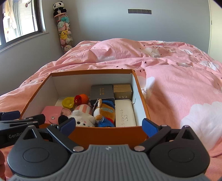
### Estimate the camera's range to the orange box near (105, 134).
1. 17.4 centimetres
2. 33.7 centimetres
1. 17.4 centimetres

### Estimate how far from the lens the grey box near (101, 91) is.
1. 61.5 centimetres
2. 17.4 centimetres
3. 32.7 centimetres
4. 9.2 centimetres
3. 32.7 centimetres

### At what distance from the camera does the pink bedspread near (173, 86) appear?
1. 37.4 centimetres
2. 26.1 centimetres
2. 26.1 centimetres

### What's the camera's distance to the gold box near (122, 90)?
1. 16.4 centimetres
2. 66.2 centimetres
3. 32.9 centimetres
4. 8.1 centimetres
3. 32.9 centimetres

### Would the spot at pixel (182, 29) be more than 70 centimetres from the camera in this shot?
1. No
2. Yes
2. Yes

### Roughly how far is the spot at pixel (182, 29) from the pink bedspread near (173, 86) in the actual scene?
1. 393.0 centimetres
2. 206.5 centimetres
2. 206.5 centimetres

